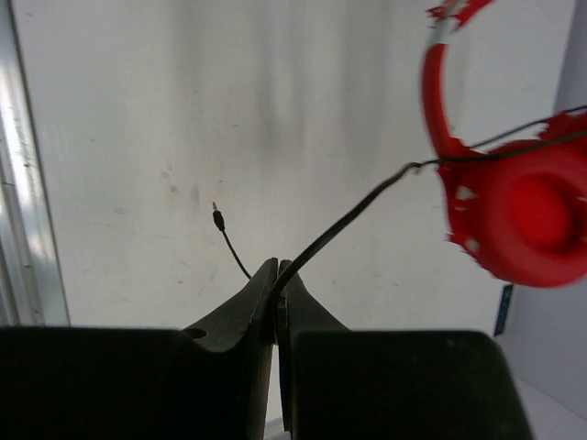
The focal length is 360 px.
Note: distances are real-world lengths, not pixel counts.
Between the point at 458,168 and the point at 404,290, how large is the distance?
0.348 metres

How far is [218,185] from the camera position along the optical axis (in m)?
0.373

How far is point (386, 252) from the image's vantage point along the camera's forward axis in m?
0.497

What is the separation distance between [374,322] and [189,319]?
26.8 cm

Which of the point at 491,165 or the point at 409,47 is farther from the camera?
the point at 409,47

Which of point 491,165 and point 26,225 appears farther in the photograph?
point 26,225

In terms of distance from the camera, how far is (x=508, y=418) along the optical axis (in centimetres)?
2.9

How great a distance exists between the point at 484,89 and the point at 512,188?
379mm

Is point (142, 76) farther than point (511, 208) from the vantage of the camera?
Yes

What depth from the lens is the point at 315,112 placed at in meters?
0.398

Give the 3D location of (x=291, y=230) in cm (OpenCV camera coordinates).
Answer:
(-0.3, 0.6, 42.4)

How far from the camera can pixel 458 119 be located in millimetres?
490

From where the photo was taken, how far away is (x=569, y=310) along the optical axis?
1.929 ft

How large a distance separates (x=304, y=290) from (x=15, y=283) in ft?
1.092

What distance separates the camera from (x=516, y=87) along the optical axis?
20.57 inches

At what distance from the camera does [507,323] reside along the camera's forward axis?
2.244 ft

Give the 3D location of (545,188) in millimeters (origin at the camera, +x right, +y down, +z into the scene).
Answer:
(140, -21, 198)

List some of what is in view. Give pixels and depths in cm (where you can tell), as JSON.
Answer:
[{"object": "earcup", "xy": [523, 215], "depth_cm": 19.7}, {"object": "metal rail", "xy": [27, 182], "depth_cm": 30.3}, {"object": "plug", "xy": [215, 213], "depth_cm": 37.9}, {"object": "thin dark cable", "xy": [353, 214]}]
